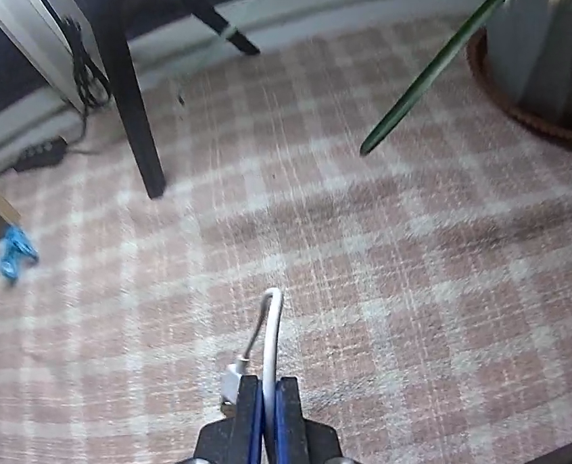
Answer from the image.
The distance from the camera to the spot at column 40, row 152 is 13.3 inches.
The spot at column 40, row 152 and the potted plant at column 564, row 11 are 16.5 inches apart.
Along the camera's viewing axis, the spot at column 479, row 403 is 7.2 inches out.
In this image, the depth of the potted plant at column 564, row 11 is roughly 6.4 inches.
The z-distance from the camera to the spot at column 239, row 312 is 9.2 inches.
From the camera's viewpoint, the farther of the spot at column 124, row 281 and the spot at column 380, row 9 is the spot at column 380, row 9.
